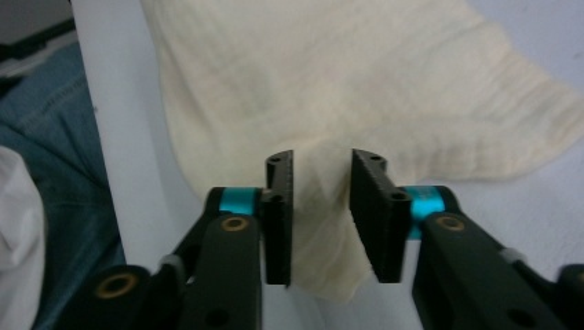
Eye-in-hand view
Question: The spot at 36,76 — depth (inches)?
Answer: 12.3 in

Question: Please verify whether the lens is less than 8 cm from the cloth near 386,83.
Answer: No

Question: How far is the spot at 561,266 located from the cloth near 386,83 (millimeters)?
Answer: 93 mm

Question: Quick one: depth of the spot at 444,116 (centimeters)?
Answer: 13.2 cm

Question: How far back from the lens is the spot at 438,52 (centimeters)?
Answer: 14.1 cm

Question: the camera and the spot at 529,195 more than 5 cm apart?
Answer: Yes

